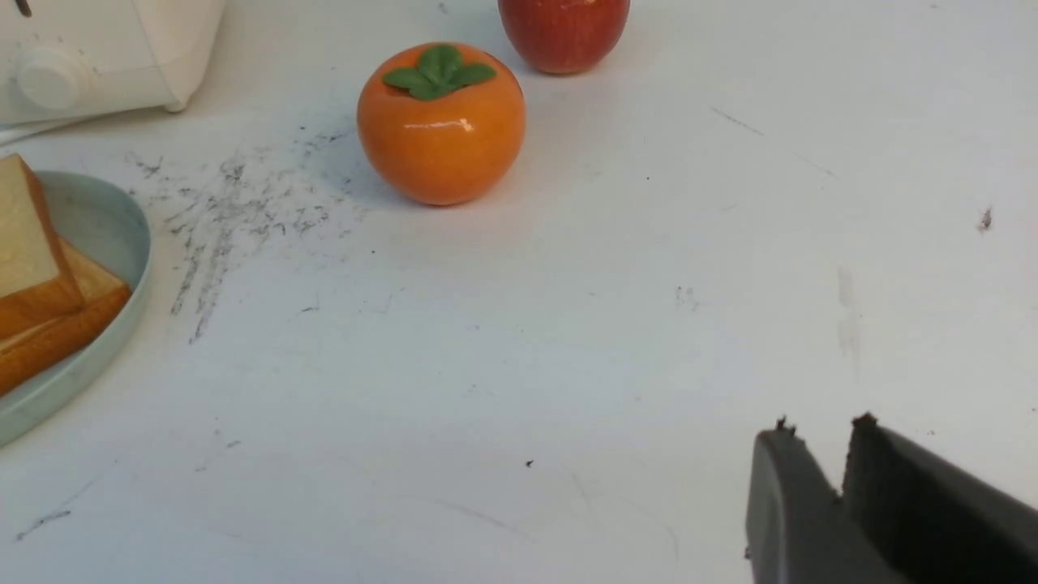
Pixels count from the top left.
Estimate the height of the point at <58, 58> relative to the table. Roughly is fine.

56 mm

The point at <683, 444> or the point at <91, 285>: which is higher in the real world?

the point at <91, 285>

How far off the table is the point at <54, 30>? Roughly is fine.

68 mm

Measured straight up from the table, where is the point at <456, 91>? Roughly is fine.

58 mm

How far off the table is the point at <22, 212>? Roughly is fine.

37 mm

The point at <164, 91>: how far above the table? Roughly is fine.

25 mm

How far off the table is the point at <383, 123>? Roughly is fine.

49 mm

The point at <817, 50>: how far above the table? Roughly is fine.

0 mm

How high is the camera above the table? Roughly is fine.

219 mm

